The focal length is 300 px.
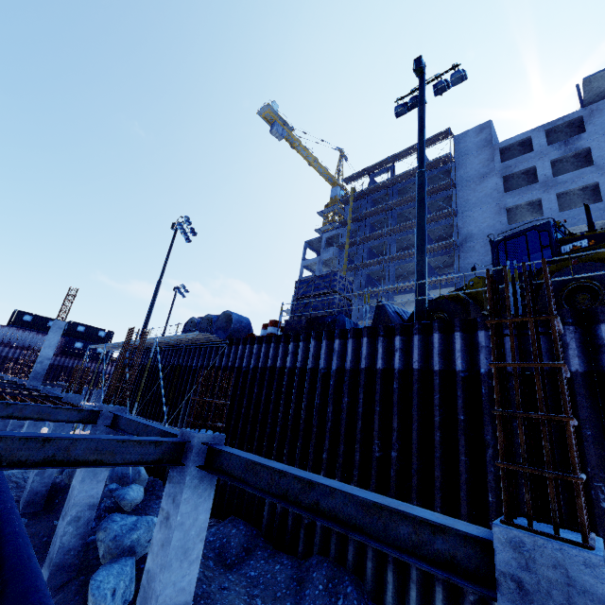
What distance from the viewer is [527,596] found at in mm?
2057

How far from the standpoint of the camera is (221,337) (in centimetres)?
1584

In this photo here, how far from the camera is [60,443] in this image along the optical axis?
4.07 m

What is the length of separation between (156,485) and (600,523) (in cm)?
1436

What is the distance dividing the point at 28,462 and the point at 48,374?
45.1 m

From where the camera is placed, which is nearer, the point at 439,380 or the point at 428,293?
the point at 439,380

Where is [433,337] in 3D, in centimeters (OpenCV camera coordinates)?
(326, 88, 753)

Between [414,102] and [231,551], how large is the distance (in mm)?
17538

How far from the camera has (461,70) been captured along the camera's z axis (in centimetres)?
1159

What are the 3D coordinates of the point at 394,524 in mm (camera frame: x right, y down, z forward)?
(908, 2183, 2979)

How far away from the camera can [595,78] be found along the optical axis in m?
30.2

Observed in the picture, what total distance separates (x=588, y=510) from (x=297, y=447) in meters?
6.55

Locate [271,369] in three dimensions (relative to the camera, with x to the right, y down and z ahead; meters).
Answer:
(-1.13, 2.45, 11.12)

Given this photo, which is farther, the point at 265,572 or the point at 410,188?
the point at 410,188

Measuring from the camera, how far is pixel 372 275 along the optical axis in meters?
41.8

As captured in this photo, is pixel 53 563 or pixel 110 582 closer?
pixel 110 582

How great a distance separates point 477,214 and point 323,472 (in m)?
33.8

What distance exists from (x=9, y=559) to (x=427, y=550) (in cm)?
804

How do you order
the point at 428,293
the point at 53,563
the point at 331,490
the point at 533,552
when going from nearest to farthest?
1. the point at 533,552
2. the point at 331,490
3. the point at 53,563
4. the point at 428,293

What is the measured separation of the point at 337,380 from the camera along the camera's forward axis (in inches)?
356

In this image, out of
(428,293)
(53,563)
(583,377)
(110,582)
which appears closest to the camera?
(583,377)

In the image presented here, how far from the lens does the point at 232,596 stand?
672 centimetres

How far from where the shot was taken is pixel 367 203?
146ft
